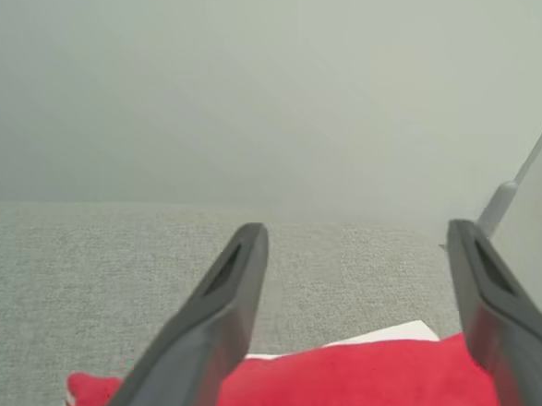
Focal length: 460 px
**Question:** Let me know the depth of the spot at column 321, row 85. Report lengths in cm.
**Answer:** 60.2cm

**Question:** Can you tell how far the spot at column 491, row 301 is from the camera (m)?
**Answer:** 0.077m

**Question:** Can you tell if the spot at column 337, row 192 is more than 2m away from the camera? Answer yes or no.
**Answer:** no

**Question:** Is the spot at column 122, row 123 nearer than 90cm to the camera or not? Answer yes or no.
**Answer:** yes

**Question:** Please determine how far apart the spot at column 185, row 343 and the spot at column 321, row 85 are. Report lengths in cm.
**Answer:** 55.8cm

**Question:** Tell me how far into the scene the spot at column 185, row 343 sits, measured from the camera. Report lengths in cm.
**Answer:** 8.0cm

